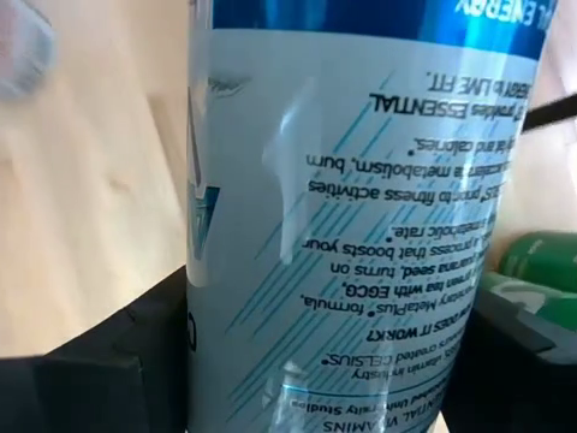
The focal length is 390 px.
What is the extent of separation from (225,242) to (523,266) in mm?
236

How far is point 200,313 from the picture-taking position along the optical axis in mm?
68

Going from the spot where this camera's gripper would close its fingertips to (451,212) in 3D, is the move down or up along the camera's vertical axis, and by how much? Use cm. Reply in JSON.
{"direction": "up", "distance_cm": 1.8}

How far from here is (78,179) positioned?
23.4 cm

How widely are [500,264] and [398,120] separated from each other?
249mm

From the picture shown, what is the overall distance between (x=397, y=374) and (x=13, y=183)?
9.91 inches

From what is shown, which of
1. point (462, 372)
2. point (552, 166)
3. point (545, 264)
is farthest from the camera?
point (552, 166)

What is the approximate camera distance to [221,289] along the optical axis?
0.206 ft

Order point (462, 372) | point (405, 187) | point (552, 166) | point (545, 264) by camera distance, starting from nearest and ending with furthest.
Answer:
point (405, 187), point (462, 372), point (545, 264), point (552, 166)

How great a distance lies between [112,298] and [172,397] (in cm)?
18.6

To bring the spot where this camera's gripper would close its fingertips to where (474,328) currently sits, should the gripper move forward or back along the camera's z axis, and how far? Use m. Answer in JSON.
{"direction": "back", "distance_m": 0.034}

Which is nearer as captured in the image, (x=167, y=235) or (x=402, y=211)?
(x=402, y=211)

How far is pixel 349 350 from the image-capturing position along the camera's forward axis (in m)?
0.06

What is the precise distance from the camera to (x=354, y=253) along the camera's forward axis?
56 millimetres

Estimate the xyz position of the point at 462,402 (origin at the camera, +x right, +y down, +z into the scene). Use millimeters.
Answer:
(35, 38, 80)

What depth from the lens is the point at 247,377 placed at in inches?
2.51

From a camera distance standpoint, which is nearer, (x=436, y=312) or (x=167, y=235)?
(x=436, y=312)

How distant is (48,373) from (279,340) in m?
0.03

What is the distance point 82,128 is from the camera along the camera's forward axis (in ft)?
0.77

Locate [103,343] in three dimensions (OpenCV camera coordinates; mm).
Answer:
(-29, 20, 60)

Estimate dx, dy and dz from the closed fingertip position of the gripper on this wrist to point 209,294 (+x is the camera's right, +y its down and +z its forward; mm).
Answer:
(-21, -4, -44)

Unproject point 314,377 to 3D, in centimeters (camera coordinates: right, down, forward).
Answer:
(0.4, 2.5, 6.1)

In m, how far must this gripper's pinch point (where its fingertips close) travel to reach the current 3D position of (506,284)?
0.13

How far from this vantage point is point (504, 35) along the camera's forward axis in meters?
0.05

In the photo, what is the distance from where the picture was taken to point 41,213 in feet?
0.76

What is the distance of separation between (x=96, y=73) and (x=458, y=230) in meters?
0.24
